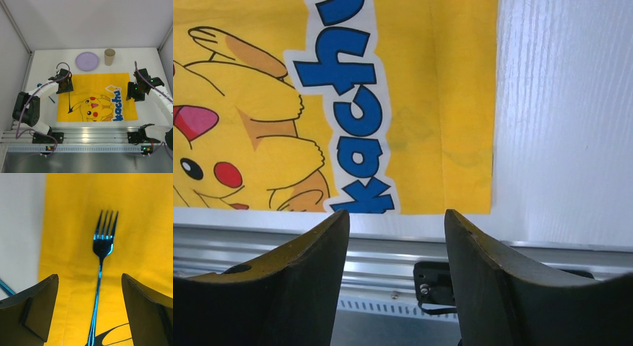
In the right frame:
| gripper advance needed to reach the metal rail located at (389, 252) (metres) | 0.07 |
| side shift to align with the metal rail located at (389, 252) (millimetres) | left: 12 |
